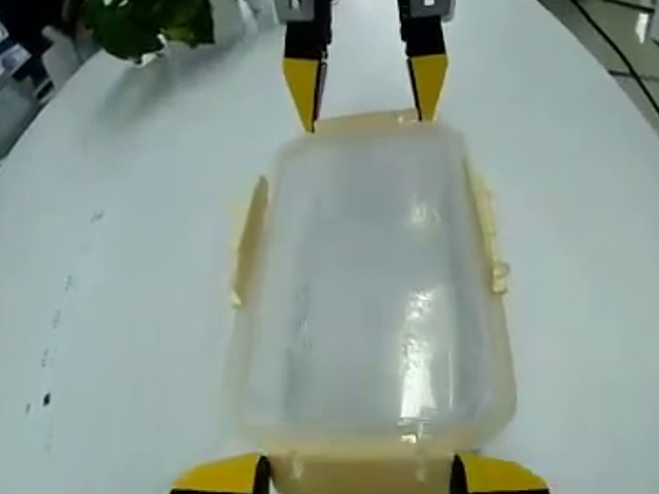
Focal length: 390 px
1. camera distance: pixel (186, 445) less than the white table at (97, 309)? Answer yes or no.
yes
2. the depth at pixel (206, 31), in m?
0.502 m
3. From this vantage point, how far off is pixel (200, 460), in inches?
8.3 in
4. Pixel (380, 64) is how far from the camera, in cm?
40.7 cm
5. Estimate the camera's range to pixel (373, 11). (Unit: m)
0.514 m
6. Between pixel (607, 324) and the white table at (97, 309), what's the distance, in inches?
16.3 in
